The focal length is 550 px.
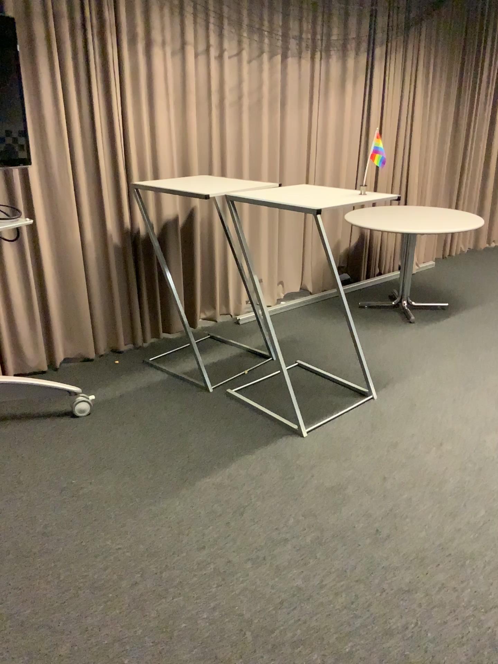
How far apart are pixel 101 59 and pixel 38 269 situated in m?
1.21

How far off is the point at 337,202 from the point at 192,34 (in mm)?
1653

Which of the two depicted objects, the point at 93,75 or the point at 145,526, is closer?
the point at 145,526

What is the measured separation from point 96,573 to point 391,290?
366cm

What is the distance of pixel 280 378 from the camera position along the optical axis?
10.4 ft

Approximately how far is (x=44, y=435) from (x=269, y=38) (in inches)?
115

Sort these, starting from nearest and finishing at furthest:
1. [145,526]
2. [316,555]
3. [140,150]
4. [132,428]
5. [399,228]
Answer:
1. [316,555]
2. [145,526]
3. [132,428]
4. [140,150]
5. [399,228]

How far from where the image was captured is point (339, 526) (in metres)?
2.09

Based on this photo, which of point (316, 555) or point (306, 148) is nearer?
point (316, 555)

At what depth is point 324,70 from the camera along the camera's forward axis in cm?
409

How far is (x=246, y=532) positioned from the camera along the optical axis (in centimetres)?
206

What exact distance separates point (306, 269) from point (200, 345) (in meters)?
1.31

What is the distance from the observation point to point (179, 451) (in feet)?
8.41

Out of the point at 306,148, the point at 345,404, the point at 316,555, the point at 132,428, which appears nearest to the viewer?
the point at 316,555

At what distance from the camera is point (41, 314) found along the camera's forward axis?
10.5 feet

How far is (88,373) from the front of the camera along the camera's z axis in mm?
3293

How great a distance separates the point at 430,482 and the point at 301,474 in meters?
0.55

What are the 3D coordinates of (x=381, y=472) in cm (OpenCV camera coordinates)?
(58, 64, 241)

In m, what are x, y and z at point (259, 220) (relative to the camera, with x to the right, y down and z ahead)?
(0.09, -0.79, 4.20)

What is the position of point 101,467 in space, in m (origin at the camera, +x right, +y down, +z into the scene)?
(-0.65, 0.63, 2.44)

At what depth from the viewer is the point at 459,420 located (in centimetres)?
280

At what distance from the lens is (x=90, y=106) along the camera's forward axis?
10.0ft
